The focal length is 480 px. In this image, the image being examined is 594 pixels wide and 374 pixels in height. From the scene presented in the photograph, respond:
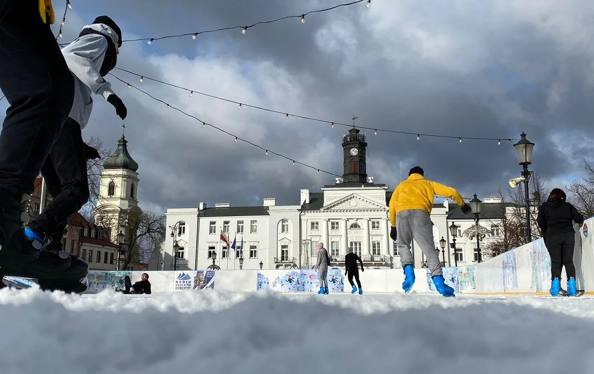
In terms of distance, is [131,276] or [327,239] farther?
[327,239]

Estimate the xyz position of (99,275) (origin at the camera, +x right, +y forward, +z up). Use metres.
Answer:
(-10.41, 25.53, -4.64)

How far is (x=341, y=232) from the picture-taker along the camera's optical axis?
6612 centimetres

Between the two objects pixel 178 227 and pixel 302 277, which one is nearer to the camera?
pixel 302 277

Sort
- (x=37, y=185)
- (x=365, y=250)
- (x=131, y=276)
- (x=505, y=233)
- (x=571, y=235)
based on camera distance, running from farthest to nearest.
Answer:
1. (x=365, y=250)
2. (x=505, y=233)
3. (x=131, y=276)
4. (x=37, y=185)
5. (x=571, y=235)

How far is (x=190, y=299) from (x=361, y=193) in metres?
67.9

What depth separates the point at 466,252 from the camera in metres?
65.2

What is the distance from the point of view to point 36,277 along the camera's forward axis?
2309 mm

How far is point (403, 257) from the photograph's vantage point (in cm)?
561

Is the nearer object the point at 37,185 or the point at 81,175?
the point at 81,175

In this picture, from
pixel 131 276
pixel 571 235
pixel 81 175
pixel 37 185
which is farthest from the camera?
pixel 131 276

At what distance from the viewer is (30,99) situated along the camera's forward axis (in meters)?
2.09

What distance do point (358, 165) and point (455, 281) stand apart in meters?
52.5

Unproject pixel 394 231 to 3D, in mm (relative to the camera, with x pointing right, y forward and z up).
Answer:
(1145, 5668, -525)

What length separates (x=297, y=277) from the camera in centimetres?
3078

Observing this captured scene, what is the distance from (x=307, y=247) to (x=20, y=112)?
64.3 m

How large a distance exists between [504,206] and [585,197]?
31.6ft

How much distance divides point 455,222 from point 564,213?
61466 millimetres

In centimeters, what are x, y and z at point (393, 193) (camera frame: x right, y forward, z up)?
(119, 593, -8)

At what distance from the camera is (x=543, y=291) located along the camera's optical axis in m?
10.7

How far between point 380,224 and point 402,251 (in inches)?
2410

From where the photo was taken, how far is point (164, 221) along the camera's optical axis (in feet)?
237

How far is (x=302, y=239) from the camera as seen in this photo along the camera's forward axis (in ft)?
218
